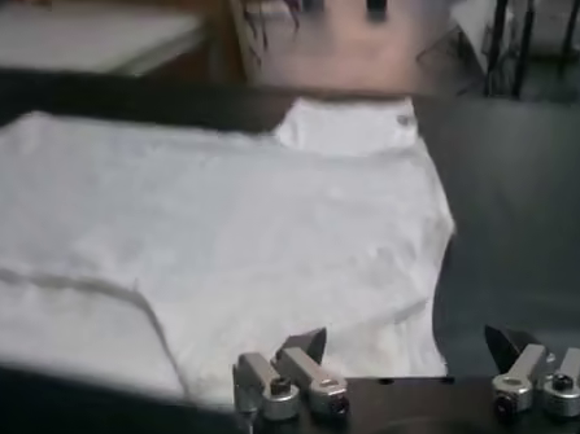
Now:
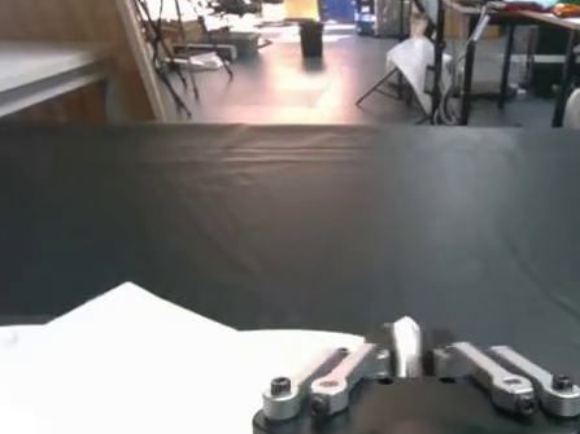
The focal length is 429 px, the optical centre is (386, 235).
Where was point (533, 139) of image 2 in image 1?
[539, 115]
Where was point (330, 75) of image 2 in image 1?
[393, 27]
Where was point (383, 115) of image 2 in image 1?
[442, 72]
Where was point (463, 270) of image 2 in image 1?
[464, 197]
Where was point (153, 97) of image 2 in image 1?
[247, 60]
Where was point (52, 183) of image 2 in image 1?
[213, 128]
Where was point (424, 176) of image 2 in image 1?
[453, 138]
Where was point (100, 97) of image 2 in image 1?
[206, 56]
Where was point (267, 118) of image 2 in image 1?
[331, 70]
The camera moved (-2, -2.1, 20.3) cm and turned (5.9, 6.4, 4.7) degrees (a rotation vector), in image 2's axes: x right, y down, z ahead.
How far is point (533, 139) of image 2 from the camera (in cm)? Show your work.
Match in image 1: (539, 115)
Lens distortion: small
With the camera's turn undone = (539, 115) rotated by (-5.9, -6.4, -4.7) degrees = (476, 155)
Shift in x = 476 - 533 = -57 px
Pixels from centre = 476 - 386 = 90 px
Depth = (focal length · move right - pixels from centre · move ahead) / shift = (429 · (-2) - 90 · 20.3) / (-57) = (-858 - 1827) / (-57) = -2685 / (-57) = 47.1 cm
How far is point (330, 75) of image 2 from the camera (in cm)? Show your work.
Match in image 1: (393, 27)
Lens distortion: small
With the camera's turn undone = (393, 27) rotated by (-5.9, -6.4, -4.7) degrees = (331, 80)
Shift in y = 80 - 75 = 5 px, too small to triangulate
Depth ≈ 406.5 cm
